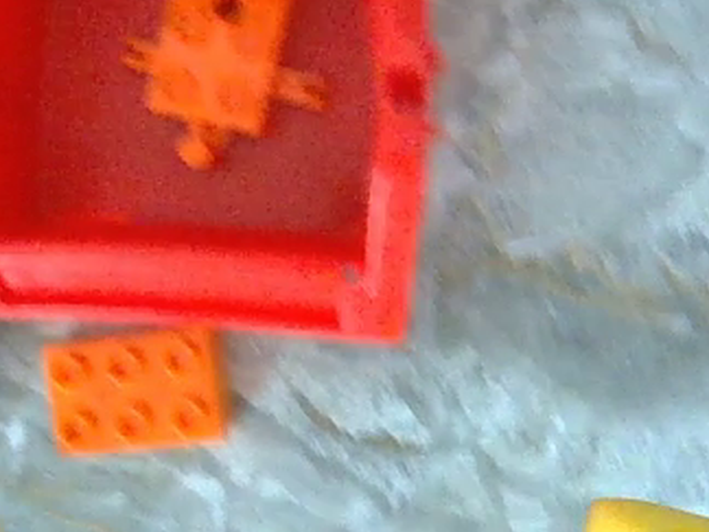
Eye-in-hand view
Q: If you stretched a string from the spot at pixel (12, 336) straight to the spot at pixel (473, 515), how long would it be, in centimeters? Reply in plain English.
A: The distance separating the spot at pixel (12, 336) and the spot at pixel (473, 515) is roughly 14.6 centimeters.
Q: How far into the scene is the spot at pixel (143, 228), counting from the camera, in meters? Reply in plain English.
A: The depth of the spot at pixel (143, 228) is 0.227 meters.
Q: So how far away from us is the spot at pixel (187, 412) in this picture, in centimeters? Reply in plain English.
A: The distance from the camera to the spot at pixel (187, 412) is 23.2 centimeters.
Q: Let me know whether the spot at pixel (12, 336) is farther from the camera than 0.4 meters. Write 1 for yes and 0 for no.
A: 0
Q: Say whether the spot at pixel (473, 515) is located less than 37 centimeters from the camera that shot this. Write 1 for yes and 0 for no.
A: 1
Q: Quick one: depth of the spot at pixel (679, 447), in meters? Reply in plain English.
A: The spot at pixel (679, 447) appears at a camera distance of 0.246 meters.
